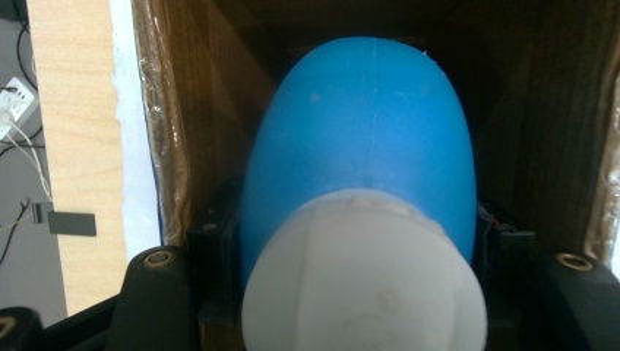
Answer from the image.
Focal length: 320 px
Given 4 cm, is the blue bottle at 366,138 nearer the camera than that? (Y/N)
Answer:
N
Say whether the point at 9,87 is located less than 50 cm from the camera that shot this. (Y/N)
Answer:
N
Say the depth of the point at 70,114.
Answer:
Looks like 26.9 cm.
Tell me how far it is between the blue bottle at 366,138 and the point at 9,87.
Answer:
They're about 131.2 cm apart.
